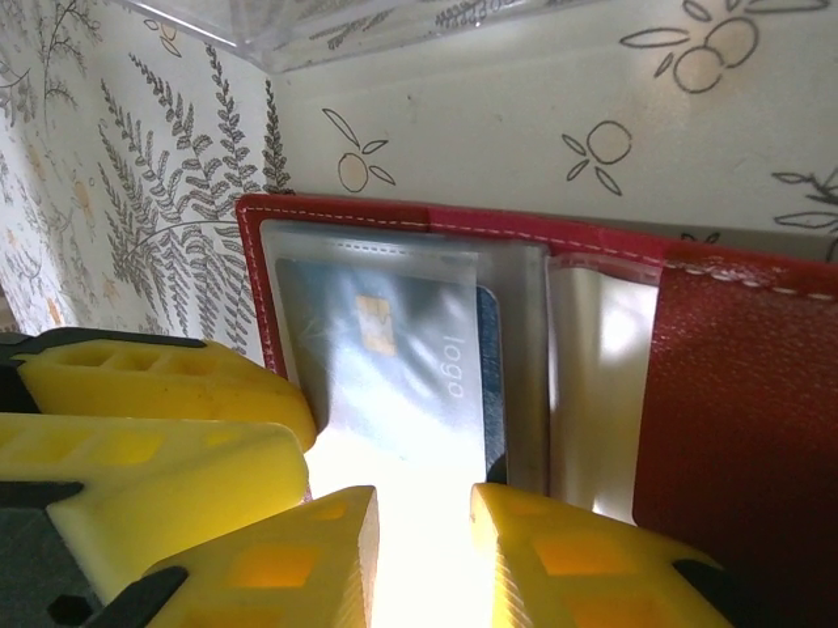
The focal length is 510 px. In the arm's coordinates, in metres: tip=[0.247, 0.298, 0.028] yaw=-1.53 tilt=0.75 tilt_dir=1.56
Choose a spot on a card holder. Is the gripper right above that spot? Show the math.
Card holder: at (685, 353)
Going straight down, the gripper lands at: (458, 483)
Offset right in the picture ≈ 0.034 m
Offset up in the picture ≈ 0.040 m
Picture right, in the arm's axes = (cos(yaw), sin(yaw)) = (cos(-1.53), sin(-1.53)) = (0.041, -0.999)
Picture up, in the arm's axes = (-sin(yaw), cos(yaw)) = (0.999, 0.041)
Move = offset right × picture right + offset up × picture up = 0.034 × (0.041, -0.999) + 0.040 × (0.999, 0.041) = (0.041, -0.032) m
New position = tip + move = (0.247, 0.298) + (0.041, -0.032) = (0.288, 0.266) m
Distance to move = √(0.041² + (-0.032)²) = 0.052 m
Lined up (within 0.02 m)? 0.052 ≥ 0.02, so no
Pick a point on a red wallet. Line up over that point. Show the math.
Red wallet: at (737, 480)
Going straight down, the gripper lands at: (458, 483)
Offset right in the picture ≈ 0.043 m
Offset up in the picture ≈ 0.024 m
Picture right, in the arm's axes = (cos(yaw), sin(yaw)) = (cos(-1.53), sin(-1.53)) = (0.041, -0.999)
Picture up, in the arm's axes = (-sin(yaw), cos(yaw)) = (0.999, 0.041)
Move = offset right × picture right + offset up × picture up = 0.043 × (0.041, -0.999) + 0.024 × (0.999, 0.041) = (0.026, -0.042) m
New position = tip + move = (0.247, 0.298) + (0.026, -0.042) = (0.273, 0.256) m
Distance to move = √(0.026² + (-0.042)²) = 0.049 m
Lined up before the move (within 0.02 m)? 0.049 ≥ 0.02, so no
